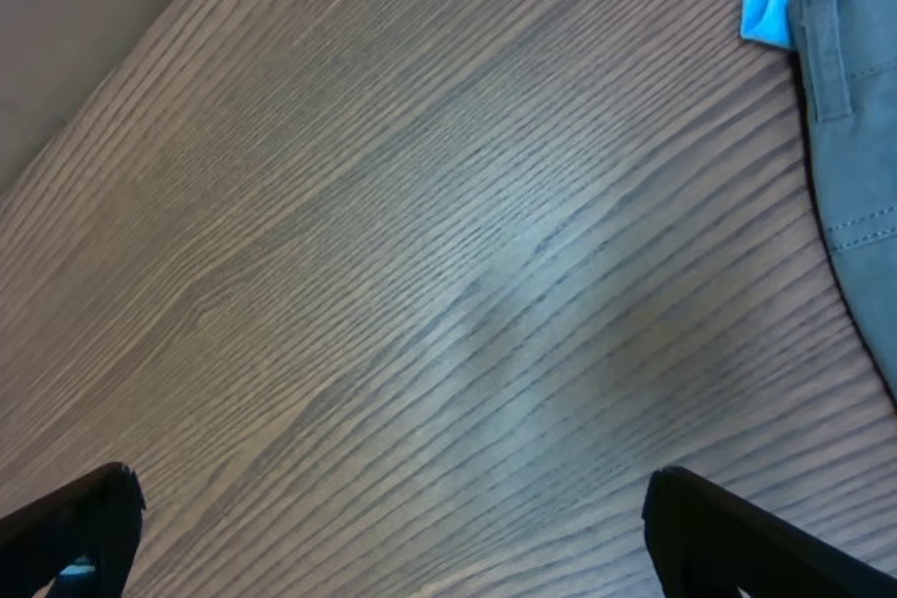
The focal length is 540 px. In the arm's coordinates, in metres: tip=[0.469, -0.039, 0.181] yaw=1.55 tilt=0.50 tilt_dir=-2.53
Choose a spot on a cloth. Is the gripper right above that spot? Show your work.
Cloth: pixel (859, 35)
Going straight down, the gripper lands at: (509, 355)
Error right in the picture ≈ 0.135 m
Error up in the picture ≈ 0.134 m
Picture right, in the arm's axes = (cos(yaw), sin(yaw)) = (cos(1.55), sin(1.55)) = (0.021, 1.000)
Picture up, in the arm's axes = (-sin(yaw), cos(yaw)) = (-1.000, 0.021)
Move = error right × picture right + error up × picture up = 0.135 × (0.021, 1.000) + 0.134 × (-1.000, 0.021) = (-0.131, 0.138) m
New position = tip + move = (0.469, -0.039) + (-0.131, 0.138) = (0.338, 0.099) m
Distance to move = √((-0.131)² + 0.138²) = 0.190 m
Lined up (within 0.02 m)? 0.190 ≥ 0.02, so no
